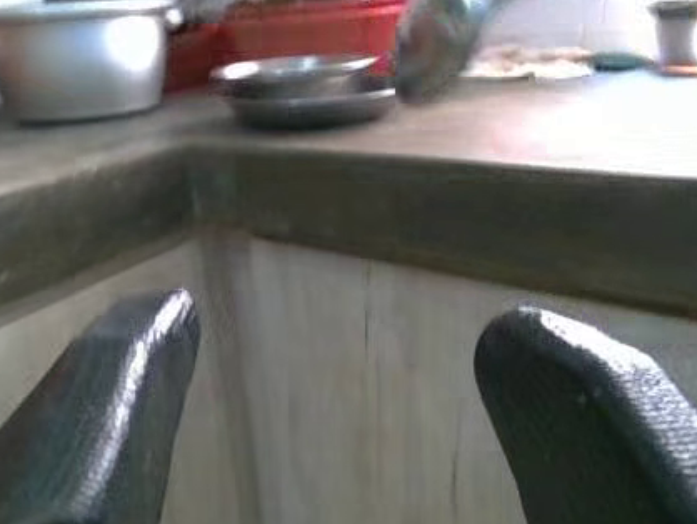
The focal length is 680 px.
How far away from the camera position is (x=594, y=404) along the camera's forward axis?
74mm

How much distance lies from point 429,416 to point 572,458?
51.6 centimetres

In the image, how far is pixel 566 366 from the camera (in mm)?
82

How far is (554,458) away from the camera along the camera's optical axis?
81 mm

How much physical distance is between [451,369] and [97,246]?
297 millimetres

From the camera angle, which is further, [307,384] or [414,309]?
[307,384]

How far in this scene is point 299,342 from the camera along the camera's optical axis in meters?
0.629

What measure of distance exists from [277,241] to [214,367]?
0.173 metres

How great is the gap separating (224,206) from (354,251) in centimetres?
13.2

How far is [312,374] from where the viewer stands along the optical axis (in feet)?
2.090

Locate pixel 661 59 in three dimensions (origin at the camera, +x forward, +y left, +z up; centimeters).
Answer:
(81.9, -36.2, 23.6)

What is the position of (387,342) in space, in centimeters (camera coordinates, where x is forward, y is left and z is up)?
(57.4, -3.2, -6.7)

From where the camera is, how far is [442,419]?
0.573 m

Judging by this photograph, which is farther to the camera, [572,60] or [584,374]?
[572,60]

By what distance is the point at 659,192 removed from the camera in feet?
1.320

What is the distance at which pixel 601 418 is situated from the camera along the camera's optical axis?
0.073m

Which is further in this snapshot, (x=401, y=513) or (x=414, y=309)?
(x=401, y=513)

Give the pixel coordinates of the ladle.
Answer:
[441,30]
